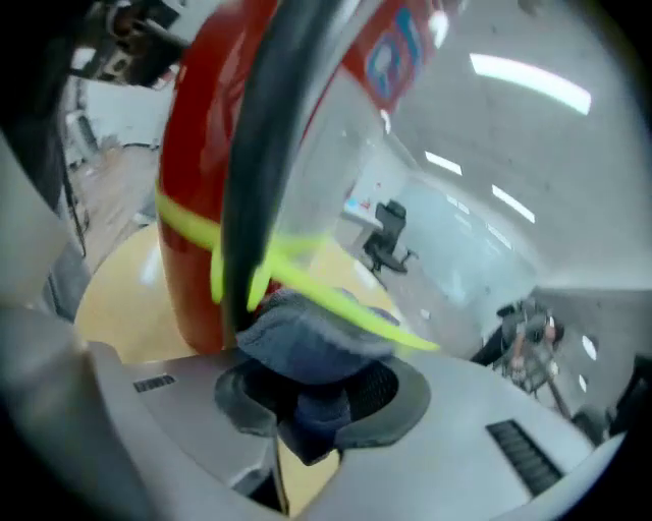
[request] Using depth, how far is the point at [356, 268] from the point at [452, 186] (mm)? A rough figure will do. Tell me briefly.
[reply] They're about 5843 mm apart.
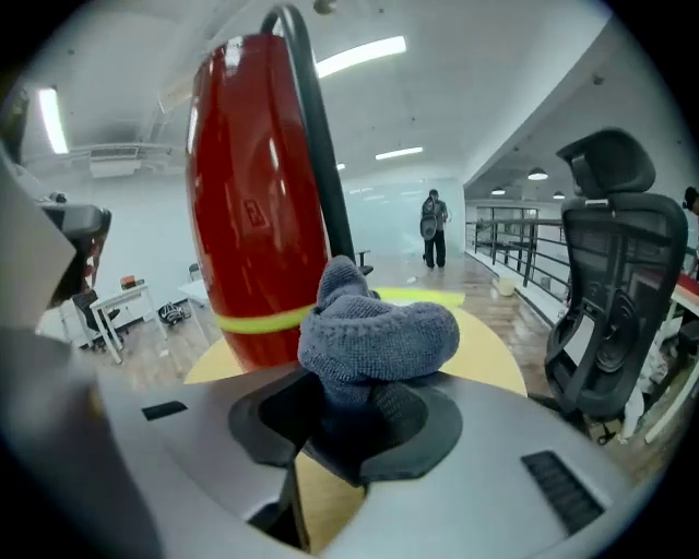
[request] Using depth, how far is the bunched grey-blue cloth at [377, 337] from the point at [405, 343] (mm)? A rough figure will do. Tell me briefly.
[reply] They're about 12 mm apart.
